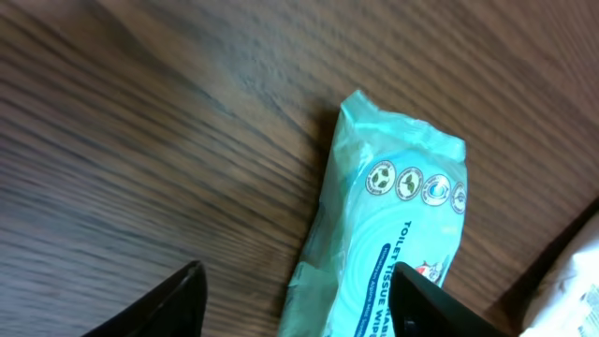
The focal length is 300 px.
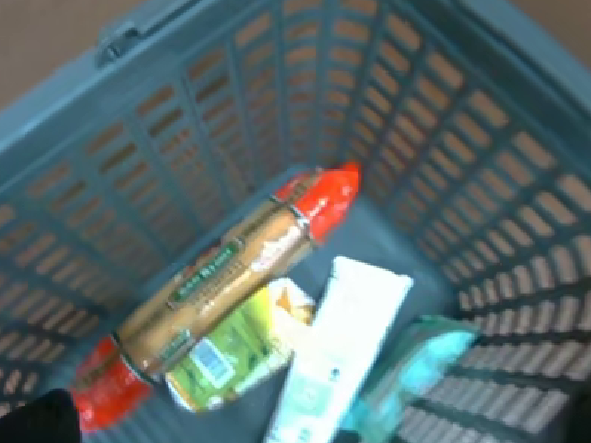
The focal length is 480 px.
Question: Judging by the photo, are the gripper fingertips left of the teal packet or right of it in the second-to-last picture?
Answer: Left

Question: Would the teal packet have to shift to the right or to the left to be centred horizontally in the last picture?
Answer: Left

